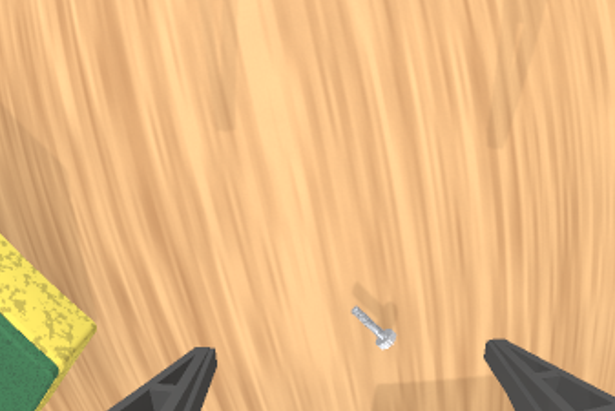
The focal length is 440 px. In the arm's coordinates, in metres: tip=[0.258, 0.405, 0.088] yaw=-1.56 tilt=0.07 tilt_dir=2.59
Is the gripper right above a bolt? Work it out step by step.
Bolt: pixel (371, 326)
Going straight down, the gripper lands at: (349, 299)
Error right in the image ≈ 0.007 m
Error up in the image ≈ -0.007 m
Image right, in the arm's axes = (cos(yaw), sin(yaw)) = (cos(-1.56), sin(-1.56)) = (0.011, -1.000)
Image up, in the arm's axes = (-sin(yaw), cos(yaw)) = (1.000, 0.011)
Move = error right × image right + error up × image up = 0.007 × (0.011, -1.000) + (-0.007) × (1.000, 0.011) = (-0.007, -0.007) m
Goal = tip + move = (0.258, 0.405) + (-0.007, -0.007) = (0.251, 0.398) m
Length of the move = √((-0.007)² + (-0.007)²) = 0.010 m
Lined up (within 0.02 m)? 0.010 < 0.02, so yes
